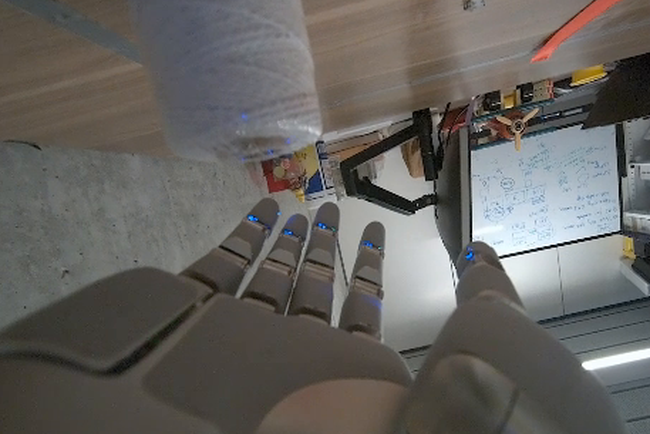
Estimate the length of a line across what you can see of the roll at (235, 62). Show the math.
Actual span ≈ 4.6 cm
Edge pixels: (150, 74), (311, 52)
Apparent span = √((311 − 150)² + (74 − 52)²) = 162 px
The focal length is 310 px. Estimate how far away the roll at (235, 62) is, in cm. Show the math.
Distance = focal length × actual span ÷ apparent span = 310 × 4.6 ÷ 162 = 8.8 cm
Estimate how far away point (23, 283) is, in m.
0.33
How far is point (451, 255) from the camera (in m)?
0.90
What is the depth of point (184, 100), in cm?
8.4
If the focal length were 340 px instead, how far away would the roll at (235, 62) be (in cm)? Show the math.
Distance = focal length × actual span ÷ apparent span = 340 × 4.6 ÷ 162 = 9.7 cm
